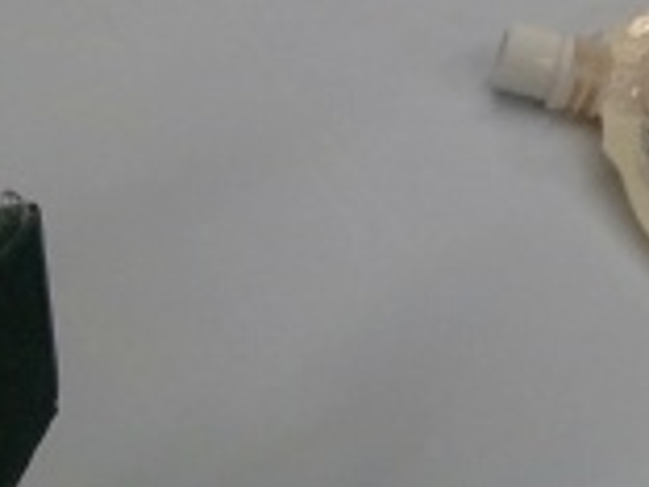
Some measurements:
<question>does the camera sit more than 9.6 centimetres from the spot at (131, 272)
[A] No
[B] Yes</question>
<answer>[B] Yes</answer>
<question>distance from camera to the spot at (334, 31)?
[A] 13 centimetres
[B] 45 centimetres
[C] 25 centimetres
[D] 7 centimetres</question>
<answer>[C] 25 centimetres</answer>
<question>Could you estimate how far the spot at (110, 10) is from the camera?
[A] 11 centimetres
[B] 52 centimetres
[C] 24 centimetres</question>
<answer>[C] 24 centimetres</answer>
<question>How far does the spot at (131, 272) sit from the spot at (480, 22)?
[A] 12 centimetres
[B] 6 centimetres
[C] 3 centimetres
[D] 1 centimetre</question>
<answer>[A] 12 centimetres</answer>
<question>Give the depth of the spot at (85, 247) relative to the camera.
[A] 11 centimetres
[B] 20 centimetres</question>
<answer>[B] 20 centimetres</answer>
<question>How far away does the spot at (372, 110) sit from the point where this was shot?
[A] 14 centimetres
[B] 23 centimetres
[C] 36 centimetres</question>
<answer>[B] 23 centimetres</answer>
